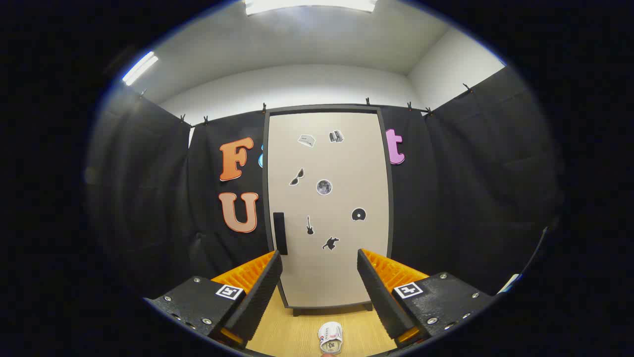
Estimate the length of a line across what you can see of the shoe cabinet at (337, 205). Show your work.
Actual size ≈ 35.5 cm
Edges: (269, 209), (392, 203)
Size in pixels = sqrt((392 - 269)^2 + (209 - 203)^2) = 123 px
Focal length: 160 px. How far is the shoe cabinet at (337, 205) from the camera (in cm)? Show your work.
Distance from the camera = focal length * actual size / size in pixels = 160 * 35.5 / 123 = 46.2 cm
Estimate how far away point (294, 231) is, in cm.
43.9
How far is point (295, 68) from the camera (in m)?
1.349
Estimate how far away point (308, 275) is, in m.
0.434
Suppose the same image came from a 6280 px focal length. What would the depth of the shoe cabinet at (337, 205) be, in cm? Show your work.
Distance from the camera = focal length * actual size / size in pixels = 6280 * 35.5 / 123 = 1812.5 cm
